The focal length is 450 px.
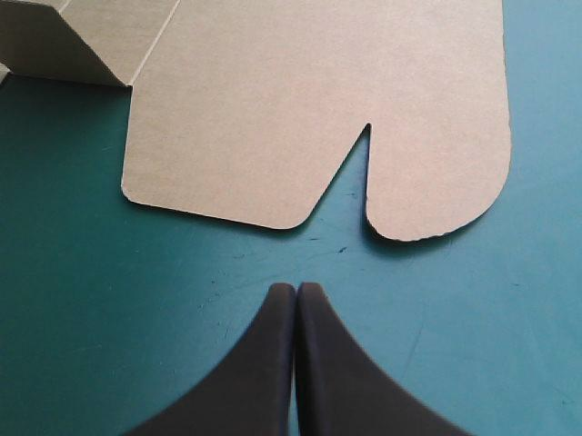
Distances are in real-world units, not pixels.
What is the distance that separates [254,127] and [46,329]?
0.175 m

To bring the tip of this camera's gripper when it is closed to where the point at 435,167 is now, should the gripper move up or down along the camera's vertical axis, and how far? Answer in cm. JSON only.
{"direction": "up", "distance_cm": 5.1}

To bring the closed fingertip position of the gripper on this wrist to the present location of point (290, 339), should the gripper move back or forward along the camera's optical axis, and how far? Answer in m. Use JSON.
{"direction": "back", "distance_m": 0.030}

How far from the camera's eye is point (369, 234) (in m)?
0.275

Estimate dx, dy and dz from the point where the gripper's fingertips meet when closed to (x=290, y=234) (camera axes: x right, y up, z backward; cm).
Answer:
(-0.1, 0.9, -14.8)

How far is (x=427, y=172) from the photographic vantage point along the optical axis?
0.285m

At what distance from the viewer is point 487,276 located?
10.41 inches

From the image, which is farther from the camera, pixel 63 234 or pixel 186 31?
pixel 186 31

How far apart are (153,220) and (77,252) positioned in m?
0.046

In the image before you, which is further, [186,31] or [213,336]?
[186,31]

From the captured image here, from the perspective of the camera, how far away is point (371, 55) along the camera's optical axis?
1.116ft

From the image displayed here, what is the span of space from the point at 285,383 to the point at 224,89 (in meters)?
0.287

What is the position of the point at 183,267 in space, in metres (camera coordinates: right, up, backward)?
(-0.062, -0.041, -0.262)

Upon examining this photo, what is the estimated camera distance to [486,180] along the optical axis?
284 millimetres

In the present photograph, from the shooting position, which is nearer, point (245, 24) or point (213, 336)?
point (213, 336)

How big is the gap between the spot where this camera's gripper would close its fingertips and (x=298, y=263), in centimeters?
14.3

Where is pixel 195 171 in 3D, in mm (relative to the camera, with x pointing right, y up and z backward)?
(-61, 16, -287)

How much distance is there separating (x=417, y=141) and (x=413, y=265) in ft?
0.278

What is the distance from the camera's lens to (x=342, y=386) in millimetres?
73

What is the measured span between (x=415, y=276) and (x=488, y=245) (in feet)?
0.171

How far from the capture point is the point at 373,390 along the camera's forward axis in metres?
0.072

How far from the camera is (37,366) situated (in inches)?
9.16

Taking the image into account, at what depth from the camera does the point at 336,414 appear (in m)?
0.064

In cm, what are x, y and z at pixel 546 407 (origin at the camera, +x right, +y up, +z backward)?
(12.9, -10.6, -22.7)

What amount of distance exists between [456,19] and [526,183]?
154mm
